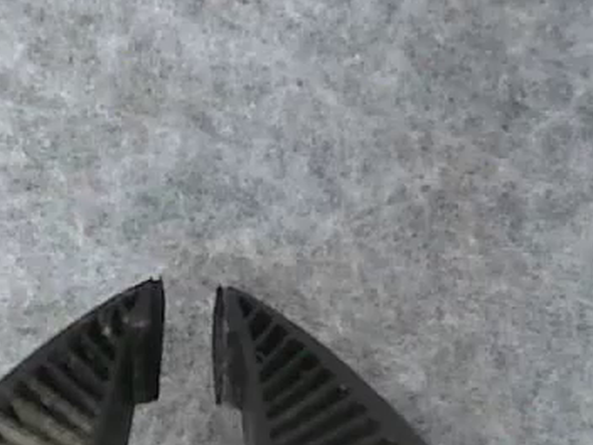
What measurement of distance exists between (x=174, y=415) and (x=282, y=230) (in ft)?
0.126

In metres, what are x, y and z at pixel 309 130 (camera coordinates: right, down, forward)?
(0.002, -0.017, 0.143)

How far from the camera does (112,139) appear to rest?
0.137 m

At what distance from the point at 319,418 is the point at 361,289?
4.5 centimetres

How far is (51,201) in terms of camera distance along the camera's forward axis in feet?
0.442

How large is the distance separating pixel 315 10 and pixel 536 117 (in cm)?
4.7

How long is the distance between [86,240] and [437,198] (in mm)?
66

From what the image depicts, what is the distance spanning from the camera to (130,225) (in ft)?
0.448

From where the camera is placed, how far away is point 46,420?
0.310ft

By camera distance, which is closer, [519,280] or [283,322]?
[283,322]

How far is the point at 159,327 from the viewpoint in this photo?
12.0 centimetres

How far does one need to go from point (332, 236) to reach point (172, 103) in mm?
39

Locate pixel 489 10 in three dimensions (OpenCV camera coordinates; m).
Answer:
(0.037, -0.041, 0.149)

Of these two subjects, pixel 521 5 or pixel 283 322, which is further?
pixel 521 5

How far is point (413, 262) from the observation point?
0.474 feet

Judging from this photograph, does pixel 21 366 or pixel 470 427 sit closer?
pixel 21 366

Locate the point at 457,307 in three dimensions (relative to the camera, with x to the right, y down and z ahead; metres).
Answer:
(0.030, 0.016, 0.146)

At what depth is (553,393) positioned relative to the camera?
14.9 centimetres

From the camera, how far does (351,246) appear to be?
0.143 m

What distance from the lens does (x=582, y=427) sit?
14.9cm
